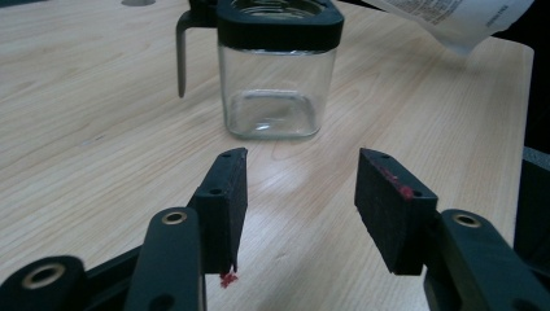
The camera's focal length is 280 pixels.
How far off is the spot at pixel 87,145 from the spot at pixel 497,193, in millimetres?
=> 272 mm
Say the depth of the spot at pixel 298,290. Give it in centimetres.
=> 12.8 cm
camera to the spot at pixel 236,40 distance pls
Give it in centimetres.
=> 15.4 cm
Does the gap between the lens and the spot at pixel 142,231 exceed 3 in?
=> yes
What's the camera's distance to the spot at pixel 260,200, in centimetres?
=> 16.5 cm
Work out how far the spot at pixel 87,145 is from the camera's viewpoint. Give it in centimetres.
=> 19.0 cm
